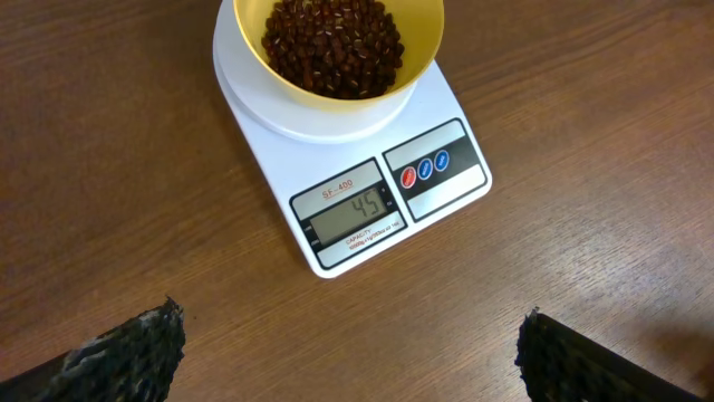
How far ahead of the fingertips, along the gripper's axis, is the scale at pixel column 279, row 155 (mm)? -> about 163 millimeters
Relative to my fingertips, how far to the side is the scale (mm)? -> 52 millimeters left
